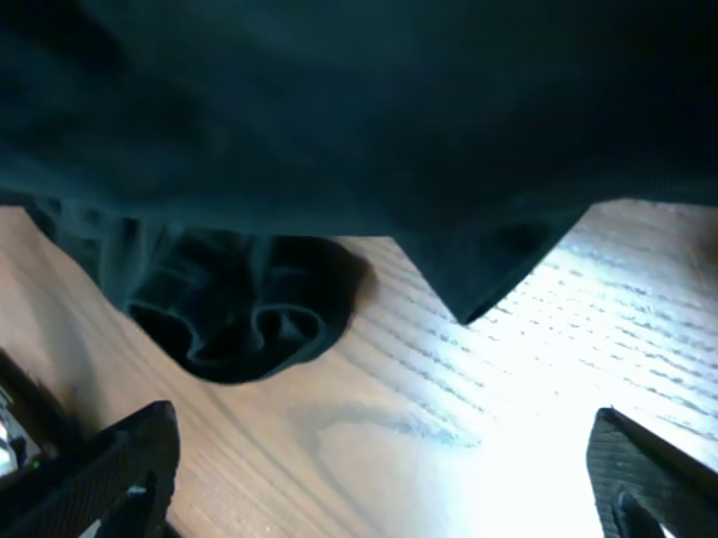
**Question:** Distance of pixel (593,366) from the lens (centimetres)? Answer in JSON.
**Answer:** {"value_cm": 13.3}

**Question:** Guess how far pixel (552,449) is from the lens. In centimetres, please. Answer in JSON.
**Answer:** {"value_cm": 14.6}

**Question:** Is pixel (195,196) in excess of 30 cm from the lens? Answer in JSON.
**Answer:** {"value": false}

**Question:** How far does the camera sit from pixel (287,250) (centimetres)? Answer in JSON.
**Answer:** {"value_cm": 18.3}

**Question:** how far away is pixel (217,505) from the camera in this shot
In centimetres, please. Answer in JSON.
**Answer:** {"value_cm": 29.7}

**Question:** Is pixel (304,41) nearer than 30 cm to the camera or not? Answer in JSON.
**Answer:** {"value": true}

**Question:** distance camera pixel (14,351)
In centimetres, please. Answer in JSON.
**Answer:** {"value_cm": 50.0}

